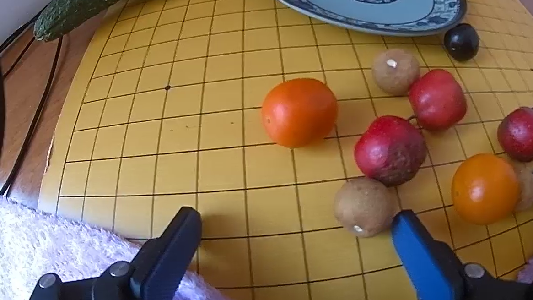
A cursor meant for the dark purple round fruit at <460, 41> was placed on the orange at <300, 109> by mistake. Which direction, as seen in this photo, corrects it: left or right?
right

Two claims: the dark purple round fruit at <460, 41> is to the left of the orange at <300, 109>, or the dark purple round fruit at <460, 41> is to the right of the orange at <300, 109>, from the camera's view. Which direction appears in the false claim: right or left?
left

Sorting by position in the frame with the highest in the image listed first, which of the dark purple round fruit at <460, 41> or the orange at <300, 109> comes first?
the dark purple round fruit

